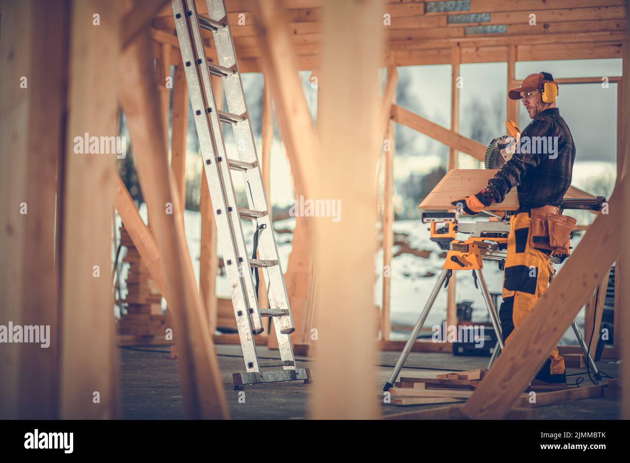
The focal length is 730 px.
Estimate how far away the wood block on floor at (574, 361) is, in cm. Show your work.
Edge pixels: (564, 361), (585, 361)
Actual span ≈ 20.6 cm
Span in the image = 585 − 564 = 21 px
Distance from the camera = focal length × actual span ÷ span in the image = 730 × 20.6 ÷ 21 = 716.1 cm
